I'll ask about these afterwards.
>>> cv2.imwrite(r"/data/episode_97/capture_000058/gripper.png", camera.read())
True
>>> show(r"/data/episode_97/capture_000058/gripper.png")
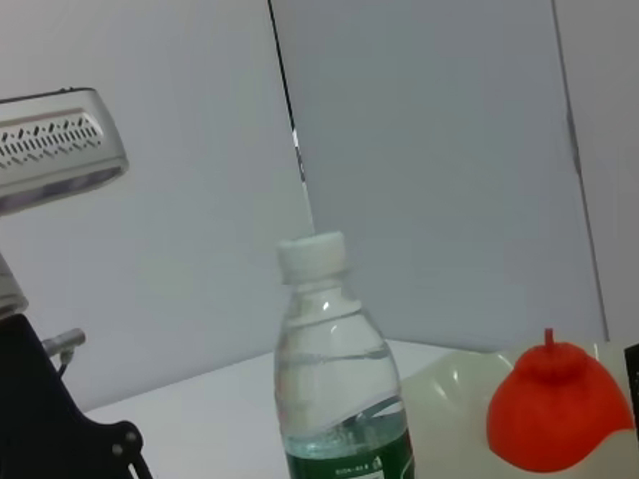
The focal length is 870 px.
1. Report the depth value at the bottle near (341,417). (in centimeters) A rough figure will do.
39cm
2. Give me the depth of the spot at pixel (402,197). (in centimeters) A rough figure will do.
88cm
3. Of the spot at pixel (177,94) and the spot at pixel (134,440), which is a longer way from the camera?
the spot at pixel (177,94)
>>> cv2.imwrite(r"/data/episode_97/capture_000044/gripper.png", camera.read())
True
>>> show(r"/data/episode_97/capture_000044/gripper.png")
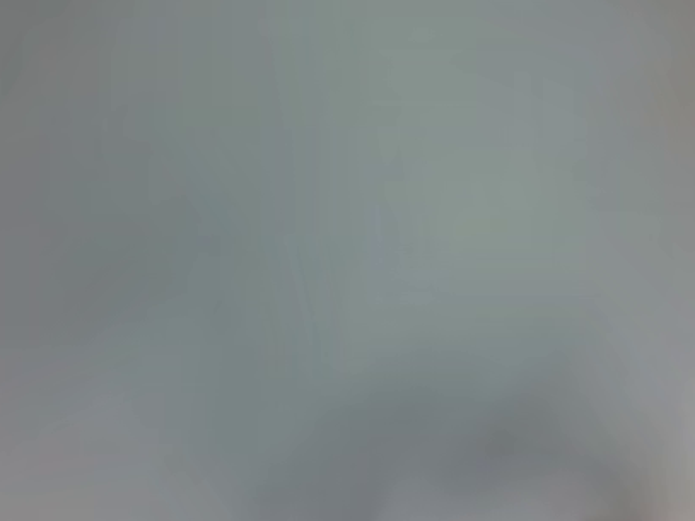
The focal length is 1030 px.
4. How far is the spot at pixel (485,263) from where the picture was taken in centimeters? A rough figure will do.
24cm
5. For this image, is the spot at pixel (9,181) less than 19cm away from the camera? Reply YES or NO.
NO
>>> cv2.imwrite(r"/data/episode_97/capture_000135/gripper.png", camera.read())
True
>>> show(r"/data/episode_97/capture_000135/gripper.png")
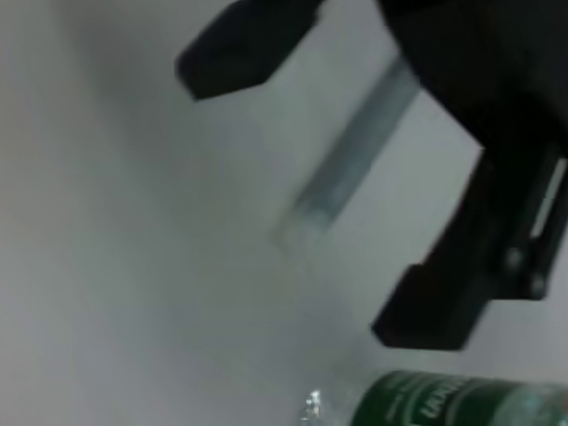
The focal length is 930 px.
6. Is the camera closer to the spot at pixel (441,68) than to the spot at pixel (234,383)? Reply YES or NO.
YES
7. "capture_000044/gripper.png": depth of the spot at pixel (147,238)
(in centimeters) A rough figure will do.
24cm
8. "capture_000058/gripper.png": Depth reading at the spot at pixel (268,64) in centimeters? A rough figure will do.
100cm
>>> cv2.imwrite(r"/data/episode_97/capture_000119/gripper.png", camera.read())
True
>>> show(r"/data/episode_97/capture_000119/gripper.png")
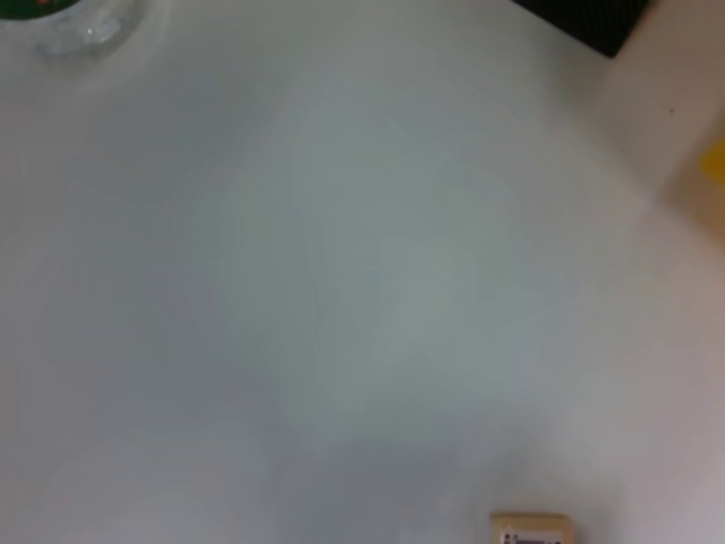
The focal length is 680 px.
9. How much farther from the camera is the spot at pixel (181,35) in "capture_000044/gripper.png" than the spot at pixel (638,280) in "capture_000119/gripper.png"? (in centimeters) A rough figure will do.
3cm
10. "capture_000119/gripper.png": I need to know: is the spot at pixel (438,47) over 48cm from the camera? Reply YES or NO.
NO
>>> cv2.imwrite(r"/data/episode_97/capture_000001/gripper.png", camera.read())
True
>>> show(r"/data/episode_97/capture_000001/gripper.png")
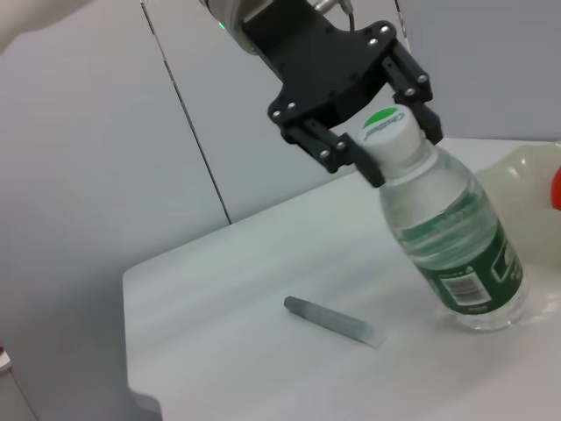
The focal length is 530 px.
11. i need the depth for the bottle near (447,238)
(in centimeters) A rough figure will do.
34cm
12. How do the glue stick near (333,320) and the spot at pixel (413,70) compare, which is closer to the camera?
the spot at pixel (413,70)
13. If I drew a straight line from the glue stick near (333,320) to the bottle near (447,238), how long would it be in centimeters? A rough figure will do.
14cm
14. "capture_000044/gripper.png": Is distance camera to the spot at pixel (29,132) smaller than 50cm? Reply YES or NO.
YES
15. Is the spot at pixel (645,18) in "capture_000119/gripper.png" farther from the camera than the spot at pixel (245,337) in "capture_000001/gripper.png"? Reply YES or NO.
NO
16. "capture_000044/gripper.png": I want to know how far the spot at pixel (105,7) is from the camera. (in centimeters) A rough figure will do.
25cm
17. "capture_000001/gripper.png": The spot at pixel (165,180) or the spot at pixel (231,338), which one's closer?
the spot at pixel (231,338)
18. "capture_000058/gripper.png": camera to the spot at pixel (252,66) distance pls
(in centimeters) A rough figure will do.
99cm
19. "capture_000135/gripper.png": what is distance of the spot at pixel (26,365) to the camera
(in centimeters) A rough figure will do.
26cm
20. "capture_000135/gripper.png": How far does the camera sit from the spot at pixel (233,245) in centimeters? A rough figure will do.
32cm
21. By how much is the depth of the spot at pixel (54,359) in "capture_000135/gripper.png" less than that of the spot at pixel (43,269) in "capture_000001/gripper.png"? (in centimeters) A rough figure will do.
54cm
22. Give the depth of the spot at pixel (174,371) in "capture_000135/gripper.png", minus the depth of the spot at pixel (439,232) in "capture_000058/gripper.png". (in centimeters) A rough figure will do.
-55cm
